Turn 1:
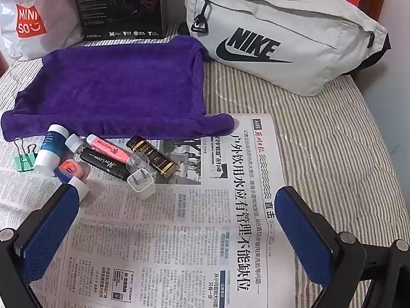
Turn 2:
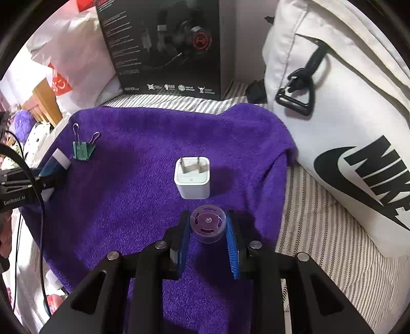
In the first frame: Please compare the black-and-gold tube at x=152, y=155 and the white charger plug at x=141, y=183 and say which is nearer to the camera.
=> The white charger plug
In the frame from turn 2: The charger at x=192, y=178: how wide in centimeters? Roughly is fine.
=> 3cm
